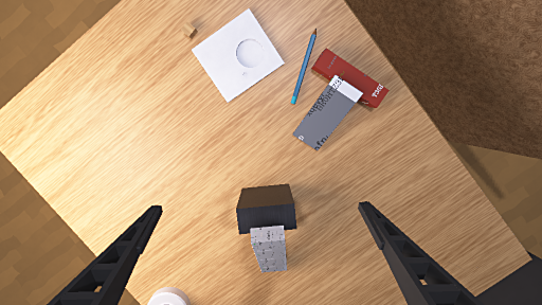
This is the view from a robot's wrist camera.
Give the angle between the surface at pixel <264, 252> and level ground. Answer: about 42°
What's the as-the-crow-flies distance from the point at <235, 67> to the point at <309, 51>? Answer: about 14.4 cm
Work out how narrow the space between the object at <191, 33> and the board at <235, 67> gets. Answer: about 1.8 cm
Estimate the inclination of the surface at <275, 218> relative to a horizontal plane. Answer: about 0°
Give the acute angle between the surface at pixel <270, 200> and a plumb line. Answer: about 1°
